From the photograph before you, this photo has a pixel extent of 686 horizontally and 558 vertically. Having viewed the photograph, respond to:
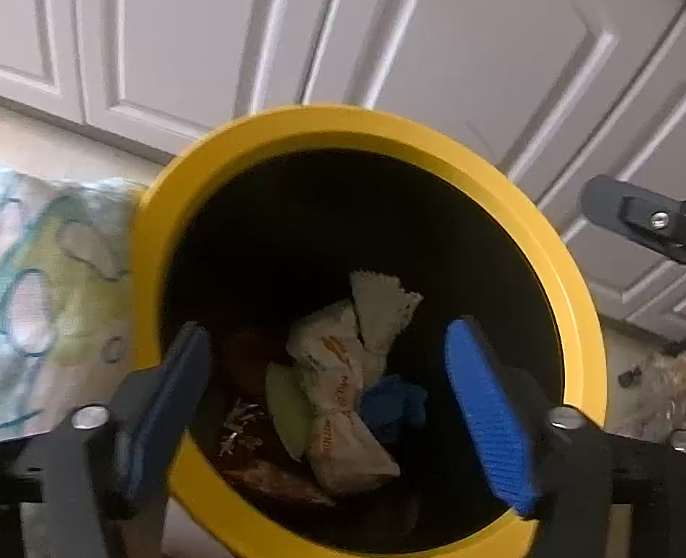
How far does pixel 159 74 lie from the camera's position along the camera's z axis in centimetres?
58.8

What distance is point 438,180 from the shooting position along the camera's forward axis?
11.52 inches

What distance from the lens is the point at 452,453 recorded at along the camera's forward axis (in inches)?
12.13

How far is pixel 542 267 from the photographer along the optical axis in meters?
0.28

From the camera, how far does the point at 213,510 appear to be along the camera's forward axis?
5.42 inches

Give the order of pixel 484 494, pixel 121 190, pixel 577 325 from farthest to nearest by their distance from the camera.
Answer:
pixel 577 325
pixel 484 494
pixel 121 190

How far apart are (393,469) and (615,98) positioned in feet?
1.68

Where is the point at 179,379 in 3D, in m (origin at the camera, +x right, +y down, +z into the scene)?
(-0.036, 0.023, 0.093)

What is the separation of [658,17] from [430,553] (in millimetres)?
570

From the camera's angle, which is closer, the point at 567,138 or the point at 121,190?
the point at 121,190

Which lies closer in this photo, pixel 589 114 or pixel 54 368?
pixel 54 368

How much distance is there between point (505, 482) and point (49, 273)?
13.8 cm

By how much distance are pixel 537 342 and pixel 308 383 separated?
0.601ft

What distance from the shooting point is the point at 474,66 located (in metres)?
0.49

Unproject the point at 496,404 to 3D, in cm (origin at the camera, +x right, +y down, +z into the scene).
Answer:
(3.3, 2.8, 9.0)

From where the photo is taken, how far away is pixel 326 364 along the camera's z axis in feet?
1.14

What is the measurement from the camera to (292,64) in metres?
0.54

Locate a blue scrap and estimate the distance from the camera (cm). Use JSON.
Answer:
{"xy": [393, 406], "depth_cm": 37.8}

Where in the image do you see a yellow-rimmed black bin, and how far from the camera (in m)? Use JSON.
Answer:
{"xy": [576, 313], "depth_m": 0.255}
